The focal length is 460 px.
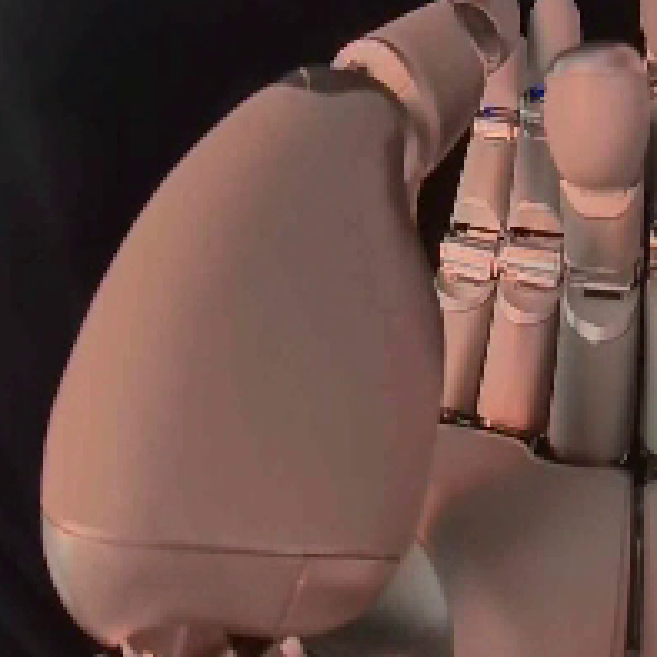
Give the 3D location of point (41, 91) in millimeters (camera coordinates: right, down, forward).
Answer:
(-563, -318, 728)

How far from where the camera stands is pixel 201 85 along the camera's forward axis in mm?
652

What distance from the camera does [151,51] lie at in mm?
681

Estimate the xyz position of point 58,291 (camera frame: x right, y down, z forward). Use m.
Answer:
(-0.435, -0.023, 0.676)

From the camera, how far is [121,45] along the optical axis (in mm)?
697

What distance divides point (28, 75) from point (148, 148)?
36.5cm

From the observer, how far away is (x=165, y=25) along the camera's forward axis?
0.68 metres

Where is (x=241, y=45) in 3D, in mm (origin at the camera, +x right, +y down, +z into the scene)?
(-145, -346, 643)

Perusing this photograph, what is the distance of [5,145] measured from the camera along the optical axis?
2.401ft

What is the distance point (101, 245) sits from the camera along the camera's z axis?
0.67 meters

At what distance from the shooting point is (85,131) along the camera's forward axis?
694mm

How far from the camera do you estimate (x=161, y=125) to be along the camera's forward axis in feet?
2.17

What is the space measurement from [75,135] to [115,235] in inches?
7.35

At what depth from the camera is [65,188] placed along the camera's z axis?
69.0cm

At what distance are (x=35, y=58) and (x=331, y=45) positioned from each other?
0.62 metres

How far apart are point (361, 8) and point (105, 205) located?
18.70 inches

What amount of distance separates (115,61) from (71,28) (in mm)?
158
